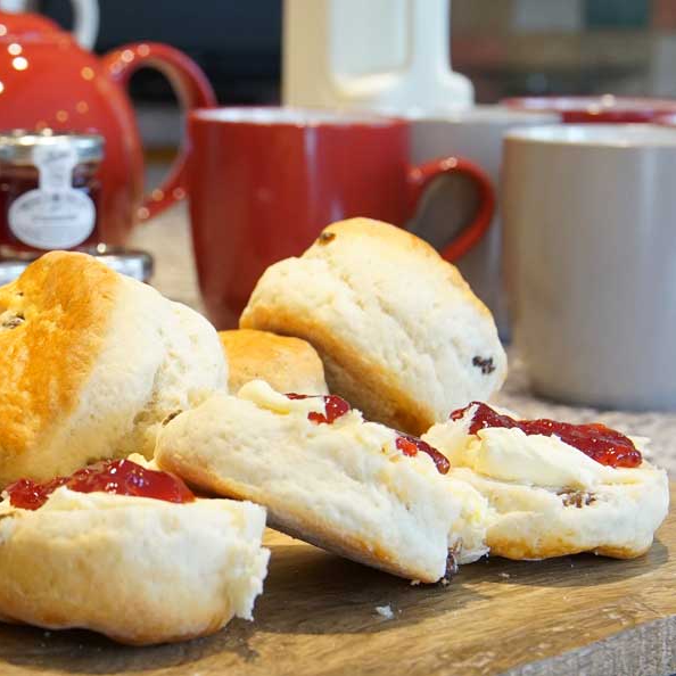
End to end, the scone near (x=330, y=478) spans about 75 mm.
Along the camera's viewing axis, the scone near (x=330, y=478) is 500 mm out.
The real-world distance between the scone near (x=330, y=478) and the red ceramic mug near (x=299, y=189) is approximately 243 mm.
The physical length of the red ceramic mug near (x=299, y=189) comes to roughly 95 mm.
